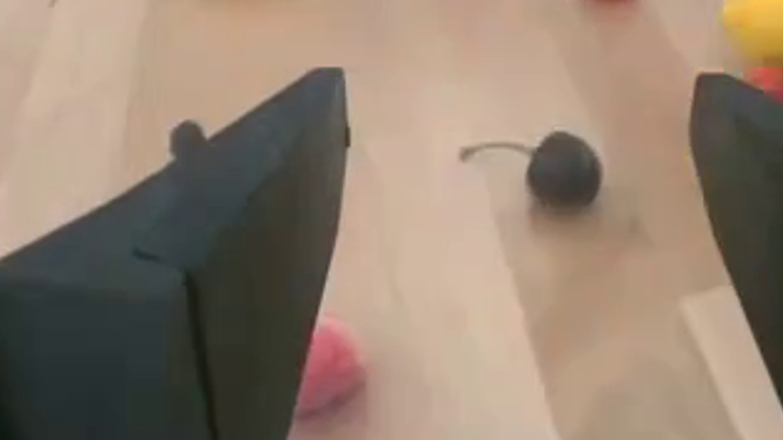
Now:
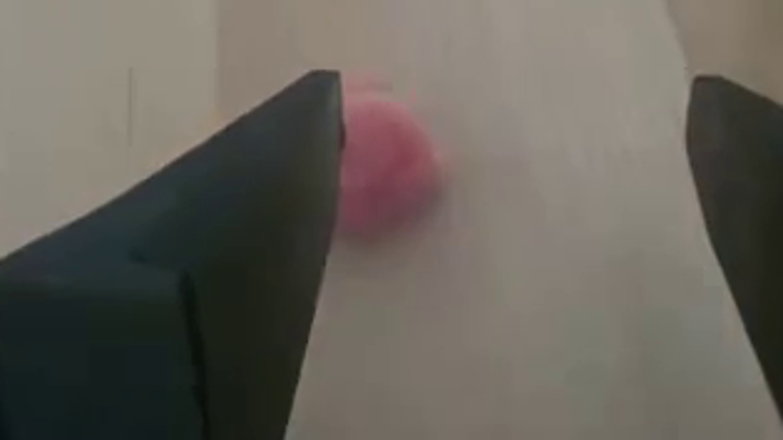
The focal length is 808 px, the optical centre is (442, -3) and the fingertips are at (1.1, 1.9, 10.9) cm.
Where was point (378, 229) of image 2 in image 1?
[319, 408]
